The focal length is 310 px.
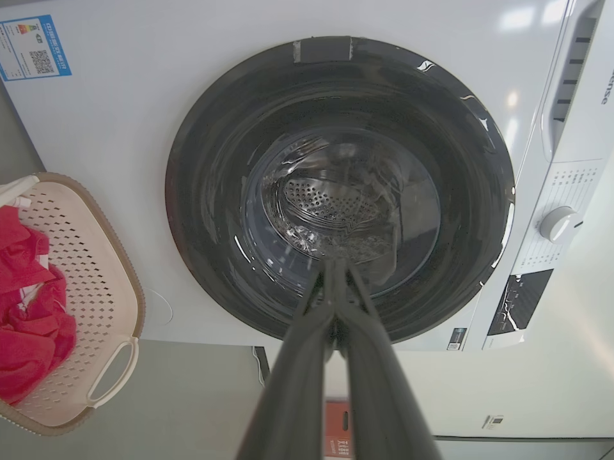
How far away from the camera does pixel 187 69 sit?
1.372 feet

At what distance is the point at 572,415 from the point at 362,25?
1426 millimetres

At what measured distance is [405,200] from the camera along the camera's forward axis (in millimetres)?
486

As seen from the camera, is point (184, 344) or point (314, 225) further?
point (184, 344)

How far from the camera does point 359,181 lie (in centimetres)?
50.3

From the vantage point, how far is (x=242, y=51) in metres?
0.397

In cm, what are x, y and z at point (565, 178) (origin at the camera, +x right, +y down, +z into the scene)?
(36.9, -7.5, 40.8)

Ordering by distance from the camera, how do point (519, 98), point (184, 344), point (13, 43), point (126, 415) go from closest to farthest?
point (519, 98), point (13, 43), point (126, 415), point (184, 344)

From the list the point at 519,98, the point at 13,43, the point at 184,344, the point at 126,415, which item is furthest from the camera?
the point at 184,344

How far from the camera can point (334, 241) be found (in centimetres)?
57.8

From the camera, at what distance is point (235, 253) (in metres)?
0.548

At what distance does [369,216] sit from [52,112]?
1.624 ft

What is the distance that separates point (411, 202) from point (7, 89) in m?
0.606

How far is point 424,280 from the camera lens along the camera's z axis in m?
0.524

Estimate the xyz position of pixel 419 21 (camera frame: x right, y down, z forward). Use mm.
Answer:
(128, -238, 348)

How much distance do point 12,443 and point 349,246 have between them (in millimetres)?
619

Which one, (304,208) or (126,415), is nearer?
(304,208)

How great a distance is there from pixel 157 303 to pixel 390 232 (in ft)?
1.621

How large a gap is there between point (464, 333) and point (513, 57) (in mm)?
499

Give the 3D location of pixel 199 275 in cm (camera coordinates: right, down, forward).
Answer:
(-18.1, 7.9, 55.6)

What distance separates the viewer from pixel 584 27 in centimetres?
31.3

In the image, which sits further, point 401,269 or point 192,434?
point 192,434

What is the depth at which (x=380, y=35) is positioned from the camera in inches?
14.26
